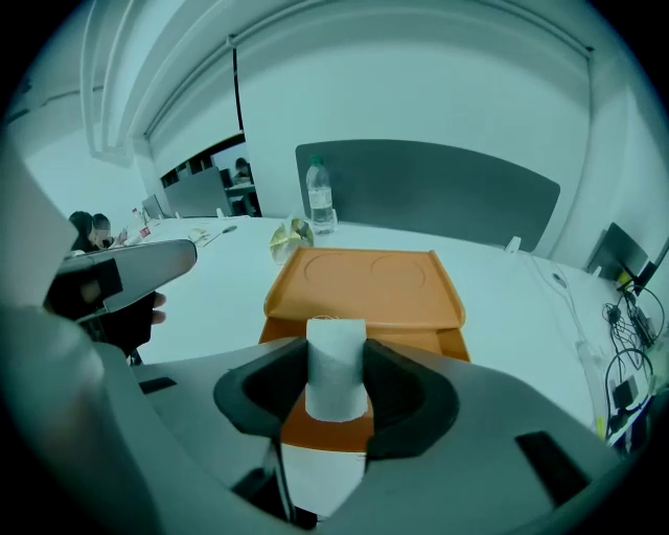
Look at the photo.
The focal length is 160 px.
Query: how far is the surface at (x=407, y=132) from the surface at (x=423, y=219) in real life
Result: Around 37.7 cm, point to point.
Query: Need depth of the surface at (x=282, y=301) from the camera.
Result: The camera is 20.3 cm from the surface at (x=282, y=301).
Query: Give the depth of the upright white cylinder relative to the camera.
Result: Roughly 9.1 cm from the viewpoint.
